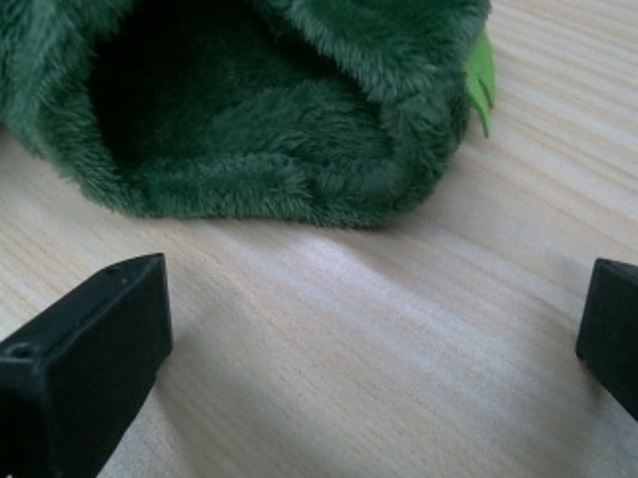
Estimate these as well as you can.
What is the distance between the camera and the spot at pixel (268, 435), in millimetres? Close to 92 mm.
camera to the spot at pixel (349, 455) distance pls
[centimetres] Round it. The depth is 9 cm.
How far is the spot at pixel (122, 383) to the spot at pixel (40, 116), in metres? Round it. I'd say 0.06 m.
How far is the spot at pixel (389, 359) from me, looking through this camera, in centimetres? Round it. Roughly 10 cm.
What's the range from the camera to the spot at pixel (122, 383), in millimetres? 67 mm.
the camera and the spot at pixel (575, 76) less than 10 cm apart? No.
